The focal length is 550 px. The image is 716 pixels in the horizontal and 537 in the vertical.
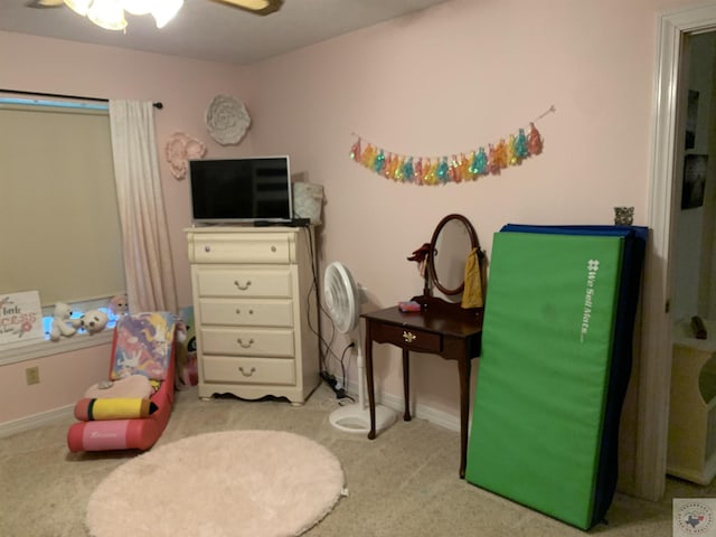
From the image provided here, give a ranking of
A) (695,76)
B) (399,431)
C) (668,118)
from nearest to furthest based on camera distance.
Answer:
(668,118) → (695,76) → (399,431)

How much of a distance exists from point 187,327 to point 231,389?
65 cm

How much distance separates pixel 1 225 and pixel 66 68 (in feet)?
3.41

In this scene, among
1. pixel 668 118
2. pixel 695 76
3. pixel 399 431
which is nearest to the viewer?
pixel 668 118

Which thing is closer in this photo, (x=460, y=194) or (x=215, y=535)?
(x=215, y=535)

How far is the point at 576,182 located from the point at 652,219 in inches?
14.5

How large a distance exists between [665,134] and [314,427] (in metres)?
2.32

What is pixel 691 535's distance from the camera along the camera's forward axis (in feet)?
4.99

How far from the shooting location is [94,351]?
3645 millimetres

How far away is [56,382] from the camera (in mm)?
3494

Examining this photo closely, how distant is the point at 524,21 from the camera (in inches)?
101

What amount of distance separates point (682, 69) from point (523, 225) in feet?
2.87

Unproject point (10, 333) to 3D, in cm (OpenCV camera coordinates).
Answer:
(-211, 40, 335)

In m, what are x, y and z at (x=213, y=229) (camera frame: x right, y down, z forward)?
(-0.92, -0.25, 3.52)

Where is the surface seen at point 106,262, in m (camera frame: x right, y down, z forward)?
(-1.70, -0.04, 3.73)

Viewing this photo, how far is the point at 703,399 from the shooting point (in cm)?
247

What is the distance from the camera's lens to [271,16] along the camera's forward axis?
304 centimetres

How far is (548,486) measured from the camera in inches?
89.5

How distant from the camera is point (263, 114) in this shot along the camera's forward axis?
163 inches

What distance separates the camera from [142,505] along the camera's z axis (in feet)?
8.11

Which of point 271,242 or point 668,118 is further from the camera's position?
point 271,242

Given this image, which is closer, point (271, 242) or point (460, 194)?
point (460, 194)

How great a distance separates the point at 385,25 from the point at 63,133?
2.11m
